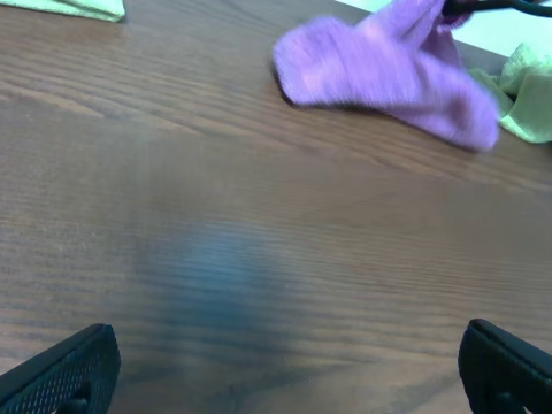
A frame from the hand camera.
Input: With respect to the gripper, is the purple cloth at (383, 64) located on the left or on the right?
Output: Right
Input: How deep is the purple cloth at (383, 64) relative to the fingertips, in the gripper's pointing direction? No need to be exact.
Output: About 33 cm
